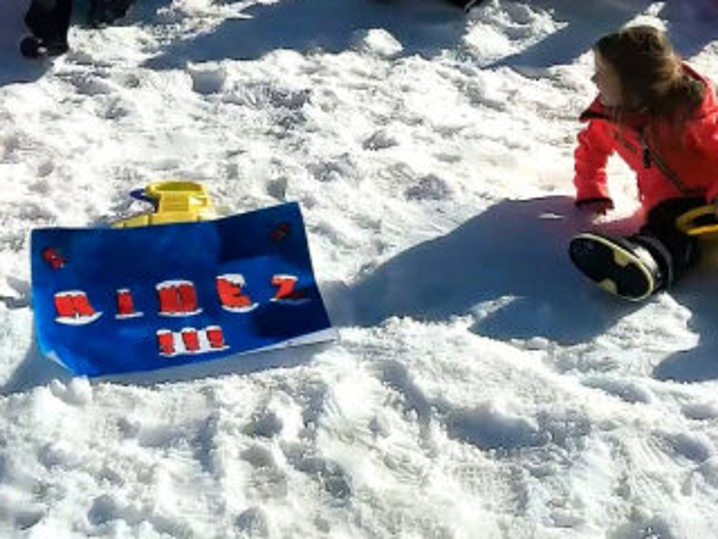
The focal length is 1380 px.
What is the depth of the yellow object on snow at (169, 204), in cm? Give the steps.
Opposite edges: (113, 223), (214, 214)
True span ~ 37.3 cm
Span in pixels = sqrt((214 - 113)**2 + (223 - 214)**2) = 101 px
Depth = focal length * true span / span in pixels = 1380 * 37.3 / 101 = 509.6 cm
